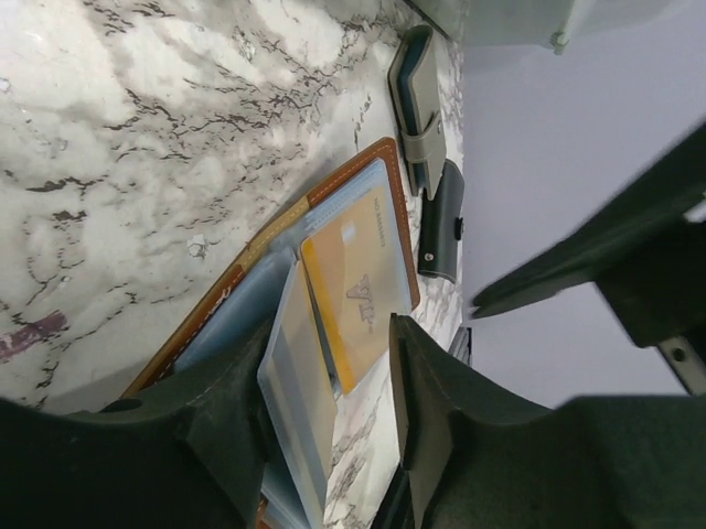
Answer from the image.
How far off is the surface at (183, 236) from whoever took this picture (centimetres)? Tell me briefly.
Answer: Somewhere near 12 cm.
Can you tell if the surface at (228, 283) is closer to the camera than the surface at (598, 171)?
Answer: yes
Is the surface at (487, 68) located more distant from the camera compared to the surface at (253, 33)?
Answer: yes
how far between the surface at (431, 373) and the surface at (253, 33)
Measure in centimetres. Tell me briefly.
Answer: 12 cm or so.
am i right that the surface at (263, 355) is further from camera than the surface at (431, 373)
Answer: yes
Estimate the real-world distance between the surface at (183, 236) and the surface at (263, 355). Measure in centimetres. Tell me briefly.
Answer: Approximately 4 cm.
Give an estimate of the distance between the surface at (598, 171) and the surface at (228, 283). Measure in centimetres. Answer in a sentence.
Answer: I'd say 58 cm.
